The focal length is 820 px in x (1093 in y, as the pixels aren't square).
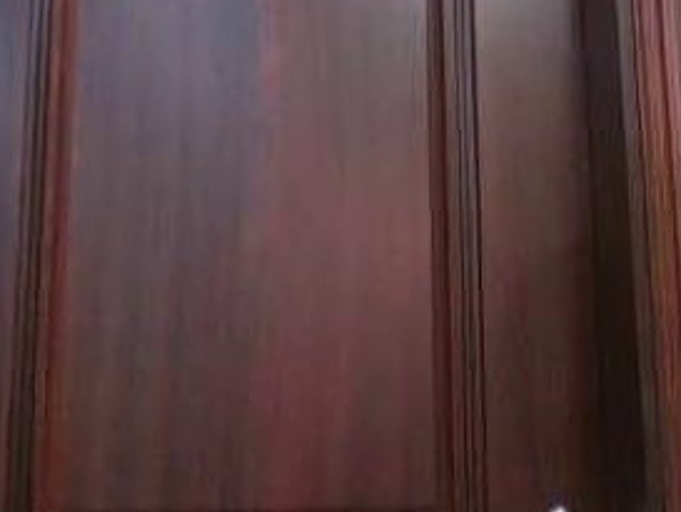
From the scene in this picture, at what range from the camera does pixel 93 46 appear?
814mm

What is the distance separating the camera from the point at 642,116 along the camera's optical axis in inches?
27.09

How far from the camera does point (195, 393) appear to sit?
0.745 metres

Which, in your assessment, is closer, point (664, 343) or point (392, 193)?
point (664, 343)

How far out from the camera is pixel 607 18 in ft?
2.468

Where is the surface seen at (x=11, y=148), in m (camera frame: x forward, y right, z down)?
(0.792, -0.317, -0.077)

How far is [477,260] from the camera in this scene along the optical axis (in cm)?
76.6

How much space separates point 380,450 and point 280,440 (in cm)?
9.1

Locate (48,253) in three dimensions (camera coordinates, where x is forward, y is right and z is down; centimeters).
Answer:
(77.1, -27.5, -0.2)

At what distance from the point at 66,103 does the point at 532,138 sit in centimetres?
45.3

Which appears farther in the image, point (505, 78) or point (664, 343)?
point (505, 78)

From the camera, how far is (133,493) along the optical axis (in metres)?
0.727

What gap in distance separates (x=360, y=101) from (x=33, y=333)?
351 millimetres

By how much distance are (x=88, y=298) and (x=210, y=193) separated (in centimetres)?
13.6

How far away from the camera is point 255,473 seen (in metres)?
0.730

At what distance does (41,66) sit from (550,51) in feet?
1.634

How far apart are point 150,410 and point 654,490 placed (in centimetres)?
43.8

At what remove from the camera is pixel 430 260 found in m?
0.768

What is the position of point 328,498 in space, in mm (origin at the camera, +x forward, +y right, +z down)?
(726, -11, 164)

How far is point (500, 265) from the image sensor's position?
0.765 metres
